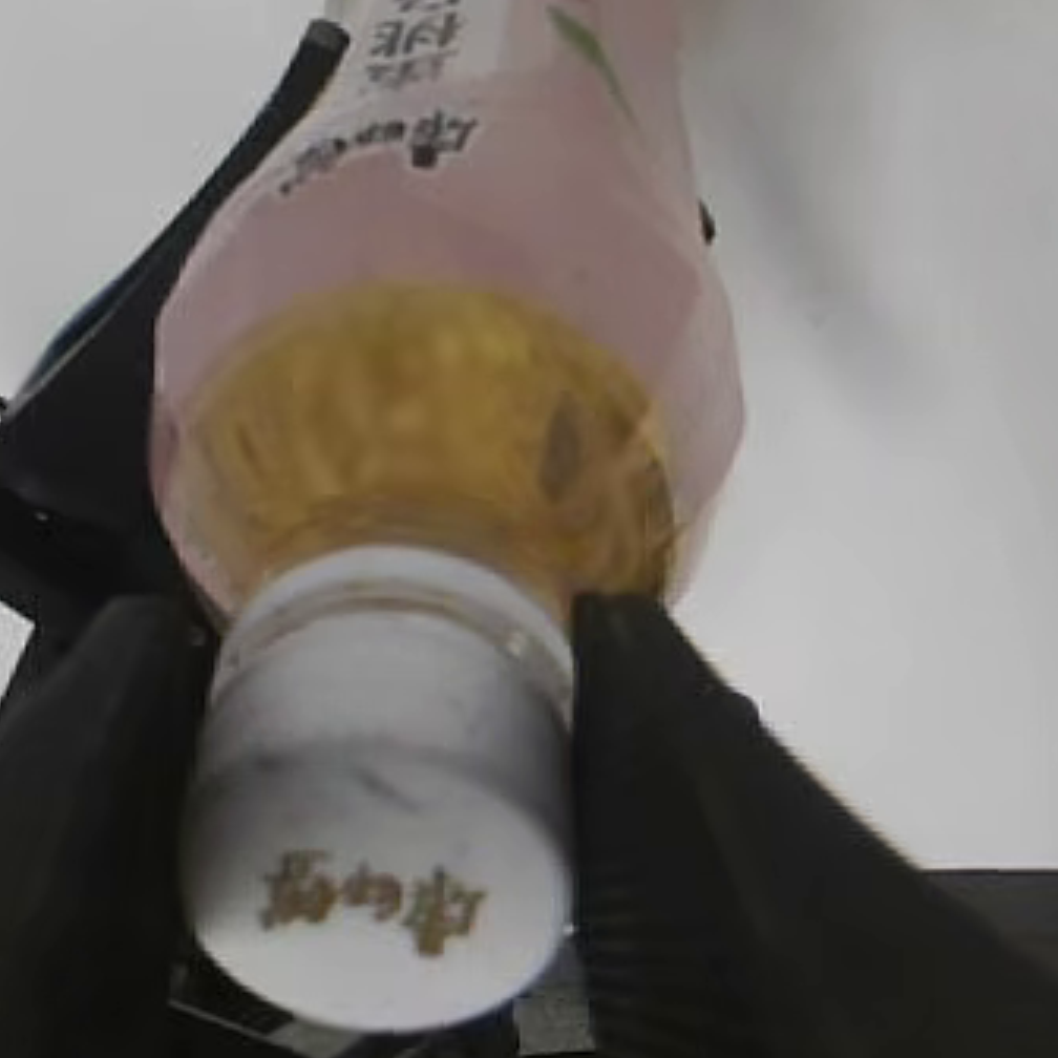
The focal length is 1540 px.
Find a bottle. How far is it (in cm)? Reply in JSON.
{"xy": [451, 404], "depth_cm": 13.5}
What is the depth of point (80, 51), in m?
0.432
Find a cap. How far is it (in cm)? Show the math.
Location: (376, 823)
Edges: (376, 549), (376, 1028)
Apparent span = 1028 - 549 = 479 px
True span ≈ 3.5 cm
Distance = focal length · true span / apparent span = 1540 · 3.5 / 479 = 11.3 cm
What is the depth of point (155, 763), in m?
0.098
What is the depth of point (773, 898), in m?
0.077
